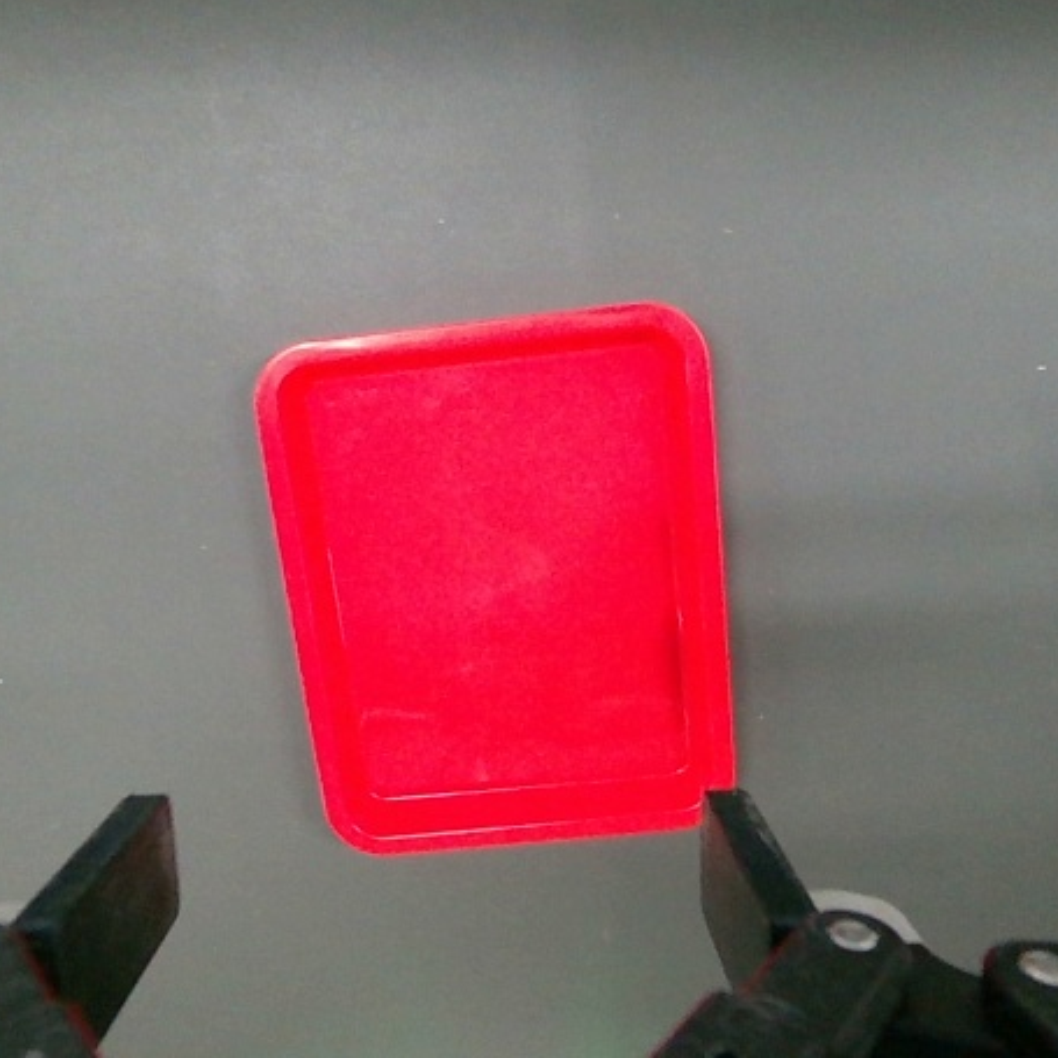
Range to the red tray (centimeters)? 56.6
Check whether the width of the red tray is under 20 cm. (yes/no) No.
